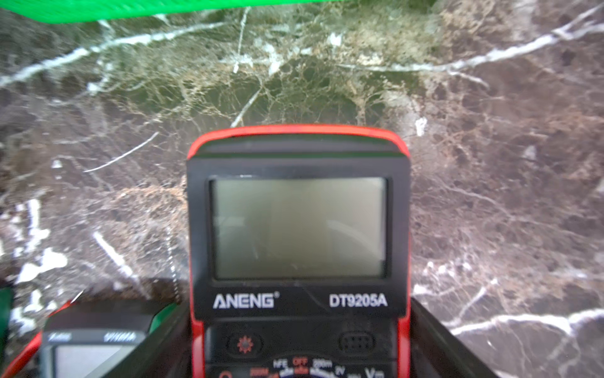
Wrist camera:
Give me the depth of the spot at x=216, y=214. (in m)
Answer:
0.066 m
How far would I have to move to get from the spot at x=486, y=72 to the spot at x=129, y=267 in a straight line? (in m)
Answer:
0.278 m
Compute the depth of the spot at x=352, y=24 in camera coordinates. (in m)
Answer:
0.139 m
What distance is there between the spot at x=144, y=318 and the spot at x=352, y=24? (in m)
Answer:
0.225 m
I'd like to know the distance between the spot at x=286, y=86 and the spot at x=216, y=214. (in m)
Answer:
0.109 m
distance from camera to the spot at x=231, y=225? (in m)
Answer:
0.066 m
